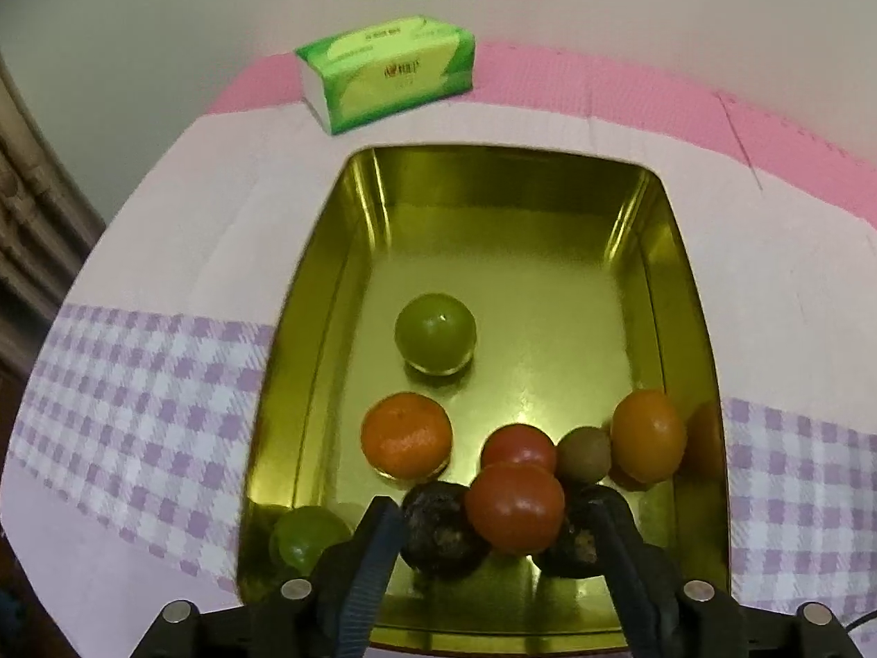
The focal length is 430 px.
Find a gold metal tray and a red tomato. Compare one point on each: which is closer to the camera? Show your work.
Gold metal tray: pixel (564, 255), depth: about 23.4 cm
Red tomato: pixel (514, 505), depth: about 13.5 cm
Comparison: 13.5 < 23.4
Closer to the camera: red tomato
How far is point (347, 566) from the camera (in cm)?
8.1
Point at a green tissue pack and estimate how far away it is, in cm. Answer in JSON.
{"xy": [363, 76], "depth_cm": 24.6}
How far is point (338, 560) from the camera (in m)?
0.08
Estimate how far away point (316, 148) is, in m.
0.27
